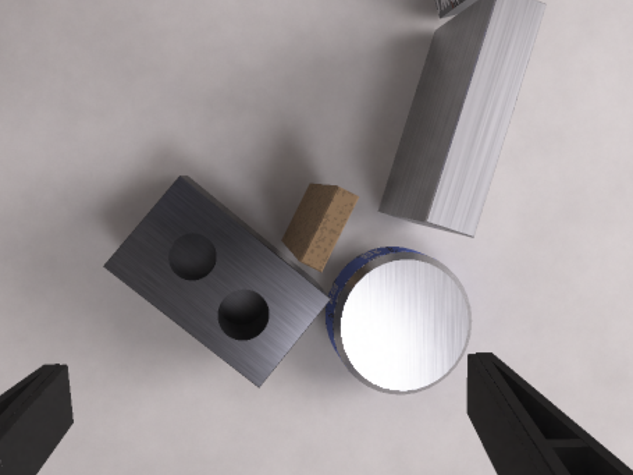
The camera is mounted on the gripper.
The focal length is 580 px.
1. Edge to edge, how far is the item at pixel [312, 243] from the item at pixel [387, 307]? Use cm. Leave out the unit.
3.0
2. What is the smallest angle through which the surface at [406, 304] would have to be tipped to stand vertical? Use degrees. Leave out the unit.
90
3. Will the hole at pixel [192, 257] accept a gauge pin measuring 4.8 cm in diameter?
nope
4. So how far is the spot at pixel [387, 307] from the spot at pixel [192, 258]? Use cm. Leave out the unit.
11.6
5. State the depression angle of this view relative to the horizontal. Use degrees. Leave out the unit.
79
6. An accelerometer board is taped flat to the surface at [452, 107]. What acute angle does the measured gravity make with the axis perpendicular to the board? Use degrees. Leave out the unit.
90
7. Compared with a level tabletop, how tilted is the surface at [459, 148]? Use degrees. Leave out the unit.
0
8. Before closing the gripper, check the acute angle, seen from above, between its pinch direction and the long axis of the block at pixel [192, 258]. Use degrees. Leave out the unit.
42
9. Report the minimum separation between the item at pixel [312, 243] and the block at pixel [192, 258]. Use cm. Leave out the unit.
0.6
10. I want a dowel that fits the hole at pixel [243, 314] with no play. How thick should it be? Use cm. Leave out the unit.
2.7
